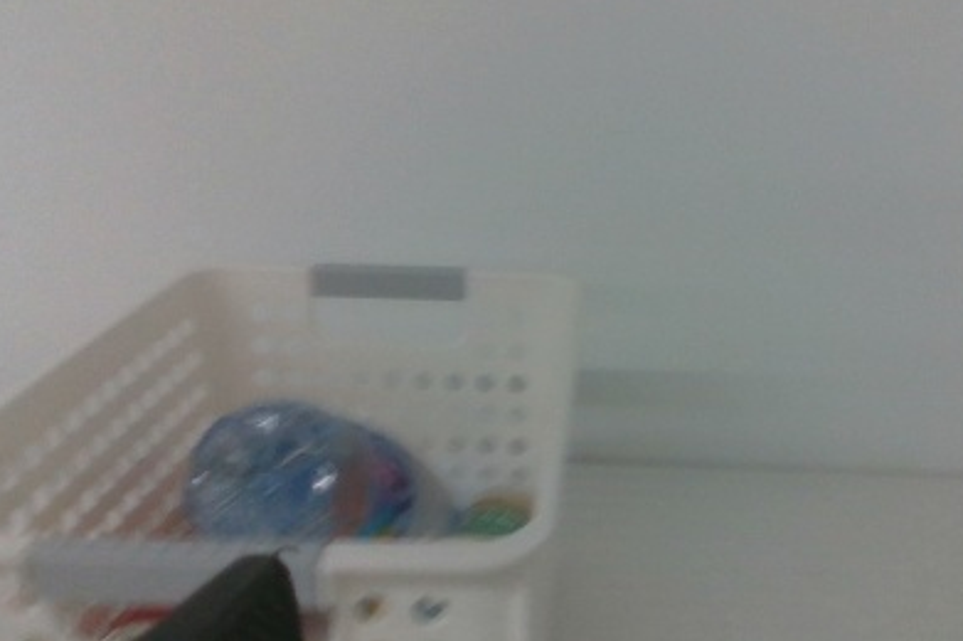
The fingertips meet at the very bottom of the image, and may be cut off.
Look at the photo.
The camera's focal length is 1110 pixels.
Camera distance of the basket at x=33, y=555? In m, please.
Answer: 0.261 m.
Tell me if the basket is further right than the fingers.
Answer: No.
